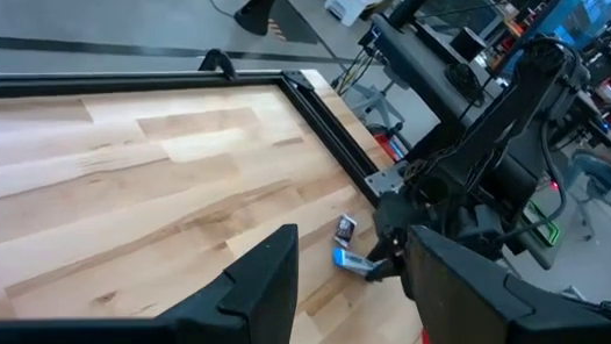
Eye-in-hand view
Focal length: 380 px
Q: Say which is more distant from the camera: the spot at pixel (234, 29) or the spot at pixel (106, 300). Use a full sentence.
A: Comparing the spot at pixel (234, 29) with the spot at pixel (106, 300), the object at greater depth is the spot at pixel (234, 29).
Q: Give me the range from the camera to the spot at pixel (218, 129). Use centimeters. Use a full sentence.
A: From the lens, the spot at pixel (218, 129) is about 62 cm away.
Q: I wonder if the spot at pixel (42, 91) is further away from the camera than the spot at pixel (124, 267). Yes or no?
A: yes
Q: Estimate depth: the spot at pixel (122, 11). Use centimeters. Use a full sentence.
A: From where the picture was taken, the spot at pixel (122, 11) is about 211 cm away.
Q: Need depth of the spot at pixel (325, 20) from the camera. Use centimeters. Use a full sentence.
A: The estimated depth of the spot at pixel (325, 20) from the camera is 380 cm.
